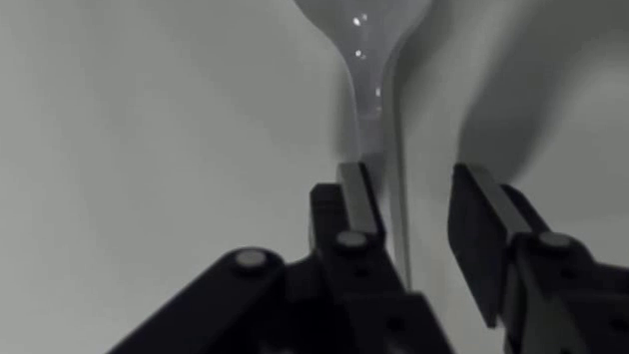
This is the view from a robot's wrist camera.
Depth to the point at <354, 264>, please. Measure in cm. 11.9 cm.
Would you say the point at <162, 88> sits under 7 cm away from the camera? No.
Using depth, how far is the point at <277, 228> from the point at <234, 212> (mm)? 12 mm.
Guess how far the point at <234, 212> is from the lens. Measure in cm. 18.1 cm.
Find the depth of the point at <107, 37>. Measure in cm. 16.8 cm.
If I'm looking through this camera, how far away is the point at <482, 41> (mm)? 162 mm.
